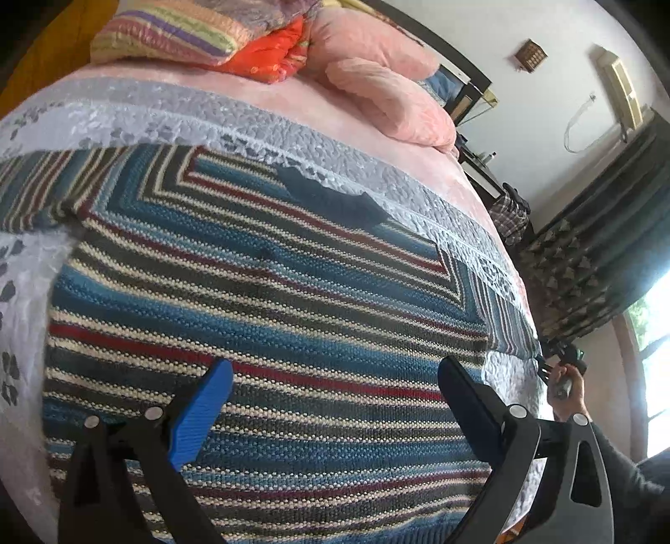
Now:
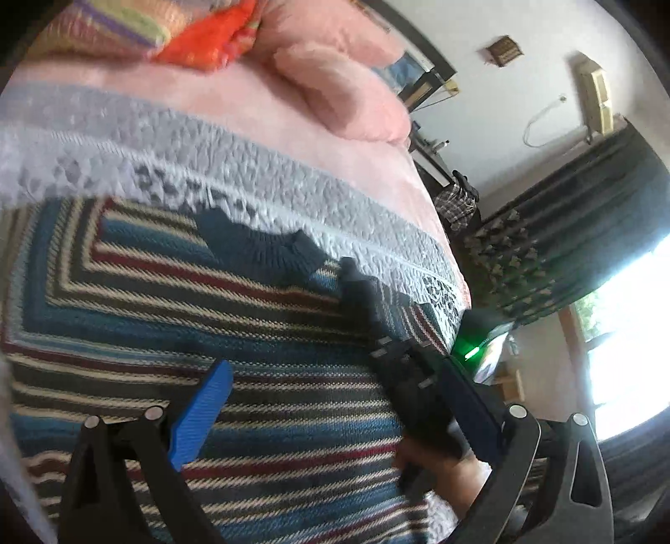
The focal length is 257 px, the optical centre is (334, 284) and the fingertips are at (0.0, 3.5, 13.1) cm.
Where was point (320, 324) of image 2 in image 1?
[386, 264]
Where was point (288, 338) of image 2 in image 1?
[355, 267]
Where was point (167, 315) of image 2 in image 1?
[246, 226]
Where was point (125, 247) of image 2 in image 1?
[214, 178]
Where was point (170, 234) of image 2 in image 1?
[253, 176]
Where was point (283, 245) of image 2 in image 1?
[350, 200]
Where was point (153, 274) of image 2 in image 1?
[237, 198]
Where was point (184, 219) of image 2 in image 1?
[265, 167]
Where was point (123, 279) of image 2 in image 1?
[210, 196]
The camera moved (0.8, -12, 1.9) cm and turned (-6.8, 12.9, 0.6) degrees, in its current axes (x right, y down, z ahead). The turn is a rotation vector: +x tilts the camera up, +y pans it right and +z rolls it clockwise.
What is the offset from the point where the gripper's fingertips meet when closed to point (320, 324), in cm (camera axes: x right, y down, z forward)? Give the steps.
In image 1: (386, 264)
Lens distortion: small
Corrected for the turn = (386, 264) rotated by (6.8, -12.9, -0.6) degrees = (327, 233)
Disparity in y = 233 - 324 = -91 px
Pixels from centre = 233 - 284 = -51 px
Depth = (focal length * move down - pixels from centre * move ahead) / disparity = (257 * (-12) - (-51) * 1.9) / (-91) = (-3084 - (-96.9)) / (-91) = -2987.1 / (-91) = 32.8 cm
Right of the camera ≈ -1.9 cm
Down from the camera ≈ 5.2 cm
Offset = (right, down, depth) - fingertips = (-1.9, 5.2, 32.8) - (0.0, 3.5, 13.1) = (-1.9, 1.7, 19.7) cm
Between the fingers? no
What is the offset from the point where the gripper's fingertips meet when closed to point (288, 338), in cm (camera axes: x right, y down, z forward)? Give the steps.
In image 1: (355, 267)
Lens distortion: small
Corrected for the turn = (355, 267) rotated by (6.8, -12.9, -0.6) degrees = (296, 236)
Disparity in y = 236 - 338 = -102 px
Pixels from centre = 236 - 284 = -48 px
Depth = (focal length * move down - pixels from centre * move ahead) / disparity = (257 * (-12) - (-48) * 1.9) / (-102) = (-3084 - (-91.2)) / (-102) = -2992.8 / (-102) = 29.3 cm
Right of the camera ≈ -5.5 cm
Down from the camera ≈ 6.3 cm
Offset = (right, down, depth) - fingertips = (-5.5, 6.3, 29.3) - (0.0, 3.5, 13.1) = (-5.5, 2.8, 16.2) cm
Between the fingers? no
